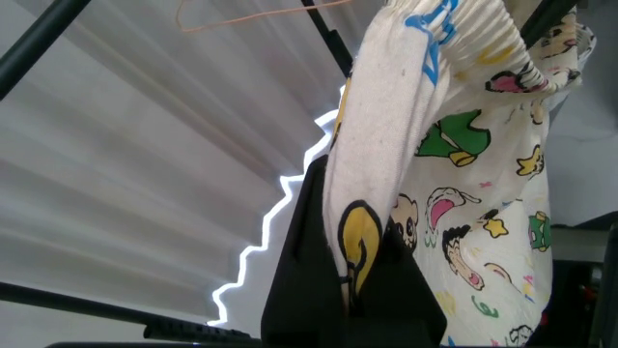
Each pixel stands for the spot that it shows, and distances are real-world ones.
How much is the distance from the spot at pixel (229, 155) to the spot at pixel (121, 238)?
Roughly 46.2 centimeters
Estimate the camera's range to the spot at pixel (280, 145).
Roughly 138.4 centimeters
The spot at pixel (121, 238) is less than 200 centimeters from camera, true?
Yes
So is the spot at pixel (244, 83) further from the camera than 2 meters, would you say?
No
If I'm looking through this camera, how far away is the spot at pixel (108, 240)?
Roughly 96.8 centimeters
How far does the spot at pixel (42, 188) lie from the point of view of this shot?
Roughly 81.1 centimeters
